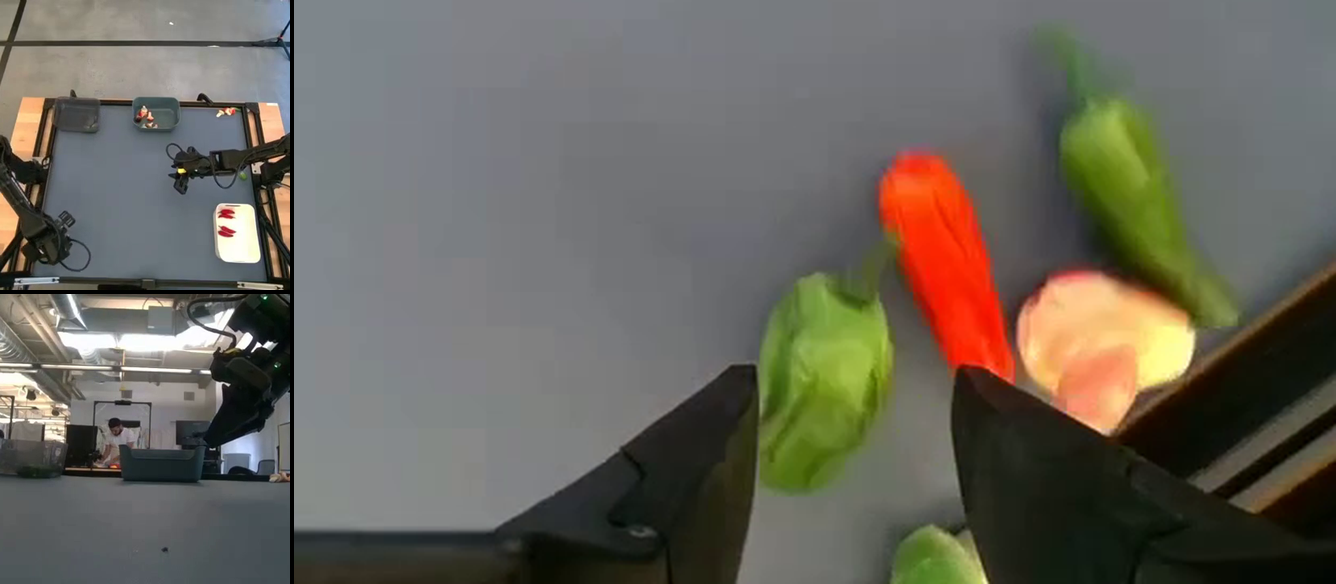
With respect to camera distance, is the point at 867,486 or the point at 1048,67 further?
the point at 867,486

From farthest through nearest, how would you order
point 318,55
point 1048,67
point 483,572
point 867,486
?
point 867,486, point 1048,67, point 318,55, point 483,572

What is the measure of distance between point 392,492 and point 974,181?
0.129m

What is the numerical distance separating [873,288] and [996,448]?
5.1 cm

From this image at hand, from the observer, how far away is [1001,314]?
0.472 feet

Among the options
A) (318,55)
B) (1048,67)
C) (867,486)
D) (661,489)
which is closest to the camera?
(661,489)

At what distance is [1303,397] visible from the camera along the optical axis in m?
0.153

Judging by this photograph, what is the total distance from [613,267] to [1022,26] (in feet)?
0.280

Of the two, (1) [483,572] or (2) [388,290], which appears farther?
(2) [388,290]

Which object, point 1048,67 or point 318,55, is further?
point 1048,67

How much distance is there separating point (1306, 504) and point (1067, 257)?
8.7 cm

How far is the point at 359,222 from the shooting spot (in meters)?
0.112

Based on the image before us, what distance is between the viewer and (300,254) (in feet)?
0.368

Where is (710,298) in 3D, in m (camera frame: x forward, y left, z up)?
(0.131, 0.020, -0.001)

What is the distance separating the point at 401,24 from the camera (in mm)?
101

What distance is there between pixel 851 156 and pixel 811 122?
1.0cm

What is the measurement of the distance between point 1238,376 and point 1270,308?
18 mm

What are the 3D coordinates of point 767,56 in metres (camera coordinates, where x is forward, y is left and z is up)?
(0.115, 0.008, 0.040)

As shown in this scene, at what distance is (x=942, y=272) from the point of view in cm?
12.5

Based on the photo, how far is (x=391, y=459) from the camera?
0.131 metres

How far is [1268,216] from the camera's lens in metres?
0.152

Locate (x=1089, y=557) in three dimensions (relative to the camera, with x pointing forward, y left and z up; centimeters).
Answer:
(6.7, -2.6, -2.5)

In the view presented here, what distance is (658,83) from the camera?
0.371 feet
